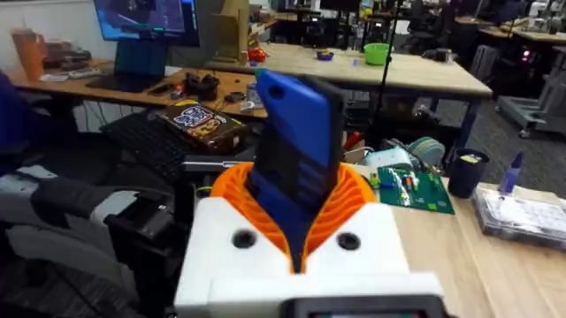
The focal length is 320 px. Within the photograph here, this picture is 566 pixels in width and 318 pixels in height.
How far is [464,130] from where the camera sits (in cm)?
219.7

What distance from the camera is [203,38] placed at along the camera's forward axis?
2.179 meters

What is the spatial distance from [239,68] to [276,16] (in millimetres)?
2785

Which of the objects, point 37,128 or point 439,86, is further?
point 439,86

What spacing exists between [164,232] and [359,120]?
8.170 ft

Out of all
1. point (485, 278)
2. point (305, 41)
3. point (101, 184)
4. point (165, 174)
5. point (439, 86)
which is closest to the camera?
point (485, 278)

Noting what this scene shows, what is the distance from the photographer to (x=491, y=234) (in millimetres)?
670

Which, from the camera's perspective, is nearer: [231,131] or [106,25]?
[231,131]

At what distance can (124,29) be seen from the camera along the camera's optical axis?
182.6 cm

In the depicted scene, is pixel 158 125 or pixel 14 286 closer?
pixel 158 125

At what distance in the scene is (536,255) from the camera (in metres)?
0.623

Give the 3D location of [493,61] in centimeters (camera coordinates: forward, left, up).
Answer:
(471.5, -302.4, 136.0)

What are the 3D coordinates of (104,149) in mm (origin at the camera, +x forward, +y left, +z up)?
(1720, 967, 24)

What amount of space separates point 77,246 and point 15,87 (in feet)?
5.299

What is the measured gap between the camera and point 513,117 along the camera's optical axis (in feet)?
11.784

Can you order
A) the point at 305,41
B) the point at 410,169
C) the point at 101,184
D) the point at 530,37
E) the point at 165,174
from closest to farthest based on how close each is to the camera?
the point at 165,174 < the point at 410,169 < the point at 101,184 < the point at 305,41 < the point at 530,37

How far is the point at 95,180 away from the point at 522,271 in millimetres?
1579

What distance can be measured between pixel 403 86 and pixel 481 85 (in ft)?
1.791

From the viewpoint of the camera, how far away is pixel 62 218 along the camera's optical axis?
1.252 ft

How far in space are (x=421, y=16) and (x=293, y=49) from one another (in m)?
4.779

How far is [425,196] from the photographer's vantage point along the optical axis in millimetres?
771

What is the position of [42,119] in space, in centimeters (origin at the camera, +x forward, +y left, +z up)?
(165.1, 125.1, 17.7)

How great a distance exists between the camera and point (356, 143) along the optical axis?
45.03 inches
